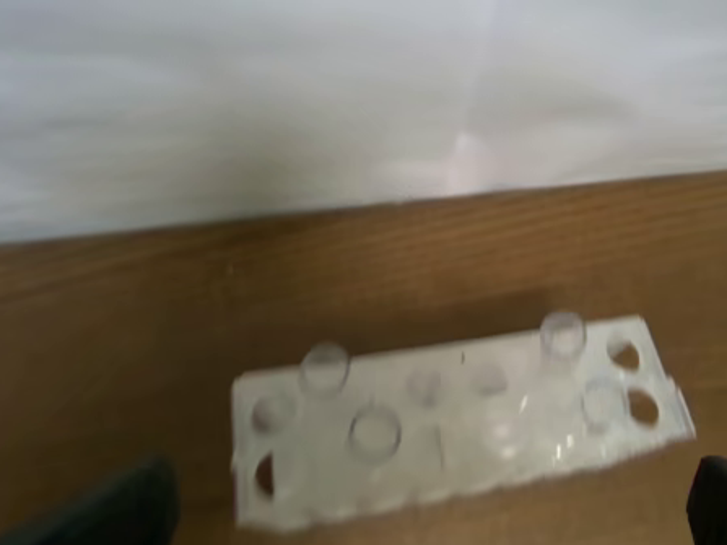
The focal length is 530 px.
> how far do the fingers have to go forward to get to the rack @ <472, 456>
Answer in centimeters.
8.7
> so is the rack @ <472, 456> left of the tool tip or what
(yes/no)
No
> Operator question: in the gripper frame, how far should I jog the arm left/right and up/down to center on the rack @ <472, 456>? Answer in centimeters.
right by 1.4; down by 7.5
